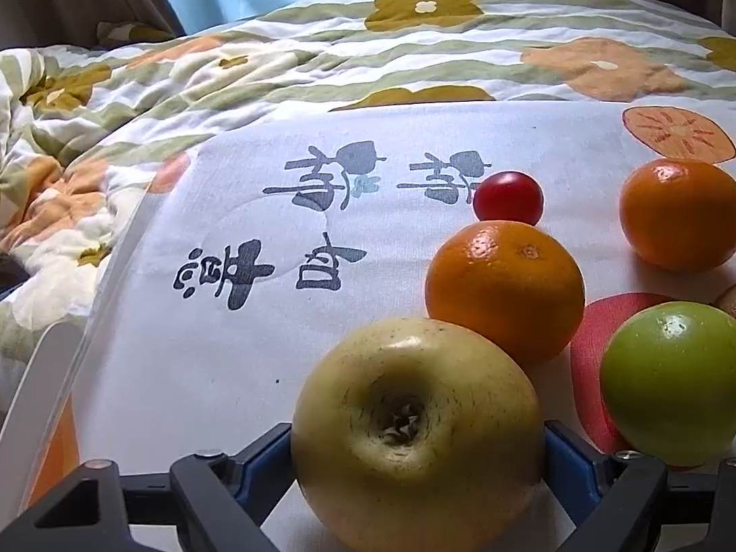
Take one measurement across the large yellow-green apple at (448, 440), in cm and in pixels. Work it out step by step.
Real size ≈ 6.2 cm
Edge pixels: (292, 440), (543, 440)
Apparent size = 543 − 292 = 251 px
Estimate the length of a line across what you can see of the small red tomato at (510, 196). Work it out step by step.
Real size ≈ 3.2 cm
Edge pixels: (474, 193), (543, 200)
Apparent size = √((543 − 474)² + (200 − 193)²) = 69 px
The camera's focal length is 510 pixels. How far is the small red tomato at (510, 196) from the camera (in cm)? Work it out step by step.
Distance from the camera = focal length × real size ÷ apparent size = 510 × 3.2 ÷ 69 = 23.7 cm
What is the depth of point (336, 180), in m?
0.278
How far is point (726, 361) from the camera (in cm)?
13.3
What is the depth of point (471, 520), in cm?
11.1
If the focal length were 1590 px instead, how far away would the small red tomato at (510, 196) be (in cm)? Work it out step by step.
Distance from the camera = focal length × real size ÷ apparent size = 1590 × 3.2 ÷ 69 = 73.7 cm
